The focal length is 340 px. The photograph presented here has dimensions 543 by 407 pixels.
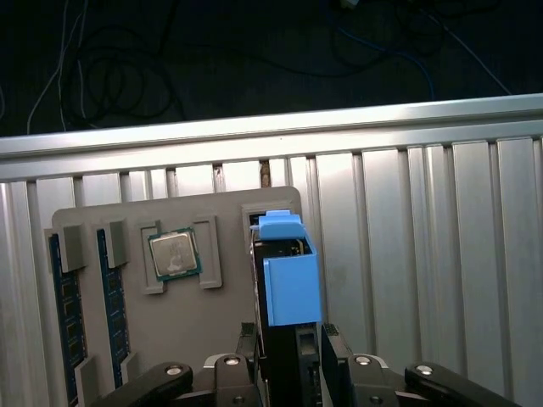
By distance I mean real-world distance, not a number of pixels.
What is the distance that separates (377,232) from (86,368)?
26.2 cm

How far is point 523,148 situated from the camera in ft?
0.948

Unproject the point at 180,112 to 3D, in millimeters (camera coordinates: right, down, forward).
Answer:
(-302, -316, 1106)

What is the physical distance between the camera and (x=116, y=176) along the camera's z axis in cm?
28.4

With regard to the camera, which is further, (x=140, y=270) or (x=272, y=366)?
(x=140, y=270)

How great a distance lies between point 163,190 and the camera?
0.284 metres

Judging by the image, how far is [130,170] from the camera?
28.4cm

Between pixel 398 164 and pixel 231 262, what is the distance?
16.5cm

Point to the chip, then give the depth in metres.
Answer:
[174, 254], 0.265 metres

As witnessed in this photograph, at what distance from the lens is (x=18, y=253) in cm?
28.3

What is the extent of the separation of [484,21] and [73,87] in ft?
4.597

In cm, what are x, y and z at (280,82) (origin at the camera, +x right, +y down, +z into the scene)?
(2.9, -41.8, 111.4)

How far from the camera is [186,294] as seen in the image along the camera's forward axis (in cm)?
27.7

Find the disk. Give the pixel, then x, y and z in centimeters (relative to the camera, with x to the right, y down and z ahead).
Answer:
[289, 285], at (0.7, 2.9, 12.7)

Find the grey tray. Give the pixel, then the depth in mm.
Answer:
(170, 340), 279 mm

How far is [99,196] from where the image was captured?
0.283 metres

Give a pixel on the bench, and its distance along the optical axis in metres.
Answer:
(406, 254), 0.290 metres

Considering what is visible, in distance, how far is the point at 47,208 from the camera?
283 mm

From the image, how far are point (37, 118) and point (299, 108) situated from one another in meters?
0.873

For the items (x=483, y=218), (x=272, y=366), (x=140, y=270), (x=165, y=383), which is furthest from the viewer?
(x=483, y=218)

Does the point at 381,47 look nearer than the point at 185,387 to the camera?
No
